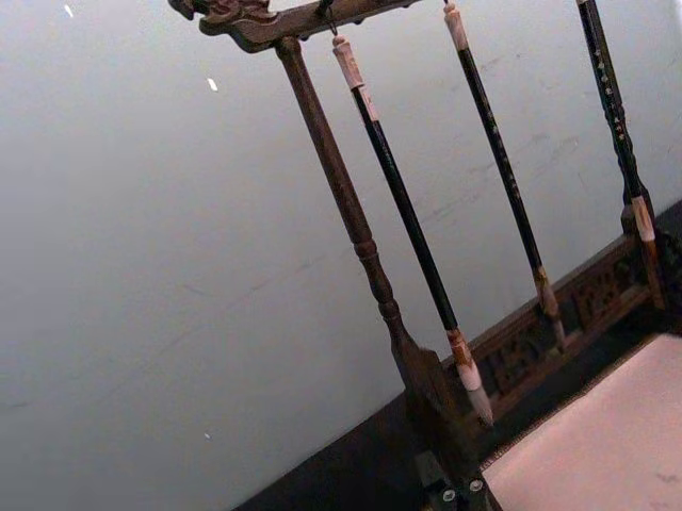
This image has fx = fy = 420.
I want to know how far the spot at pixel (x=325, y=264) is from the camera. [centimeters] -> 39.3
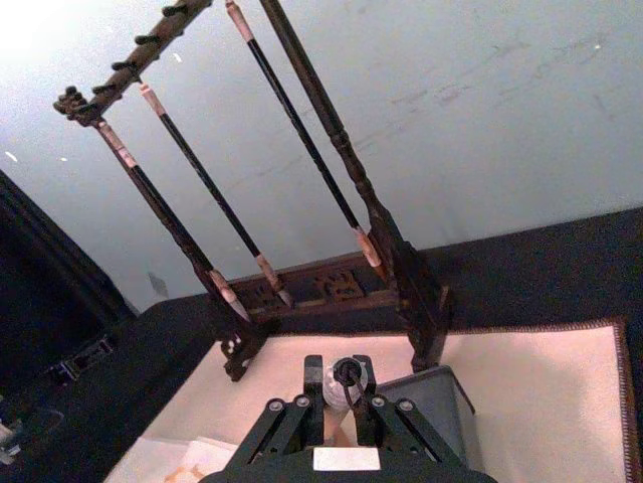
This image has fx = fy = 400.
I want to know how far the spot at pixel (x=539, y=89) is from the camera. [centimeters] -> 35.4
